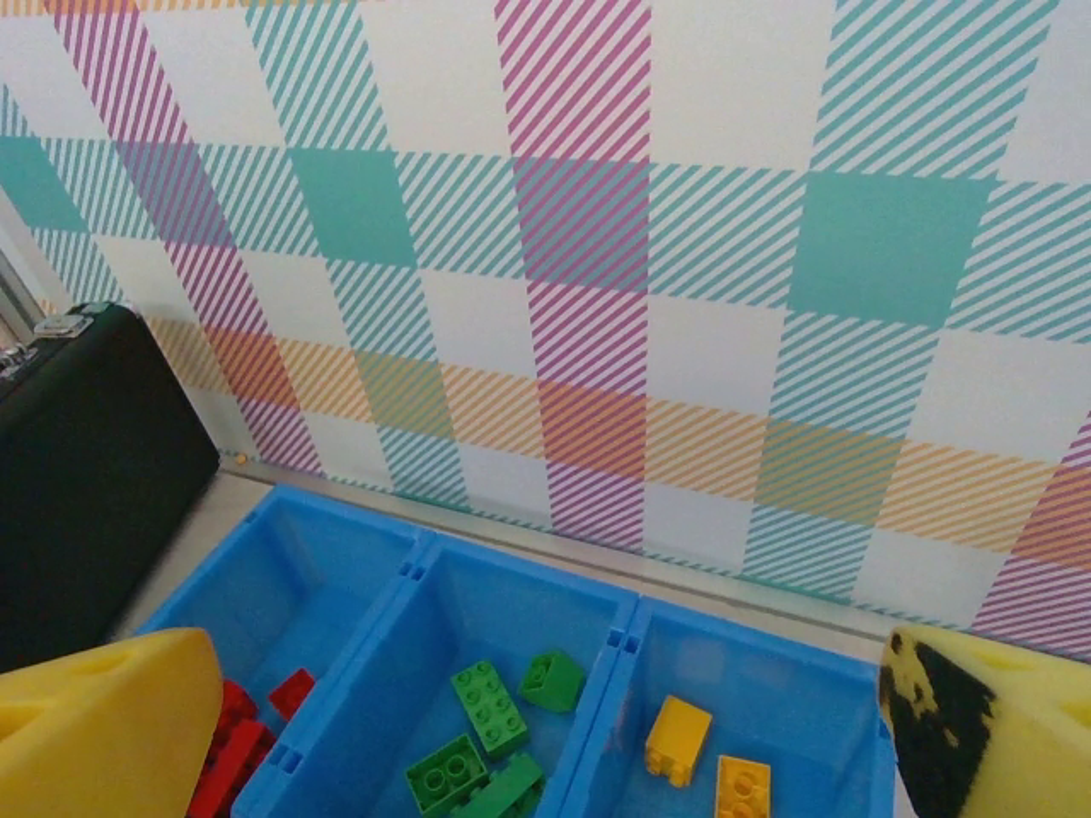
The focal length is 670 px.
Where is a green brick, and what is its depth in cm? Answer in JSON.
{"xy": [440, 779], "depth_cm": 44.7}
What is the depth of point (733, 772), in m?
0.430
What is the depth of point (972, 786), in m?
0.074
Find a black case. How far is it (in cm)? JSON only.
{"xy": [108, 452], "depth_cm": 55.8}
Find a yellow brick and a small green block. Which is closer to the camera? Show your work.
Yellow brick: pixel (675, 740), depth ≈ 43.8 cm
Small green block: pixel (483, 694), depth ≈ 48.5 cm
Comparison: 43.8 < 48.5
Closer: yellow brick
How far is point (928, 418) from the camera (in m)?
0.426
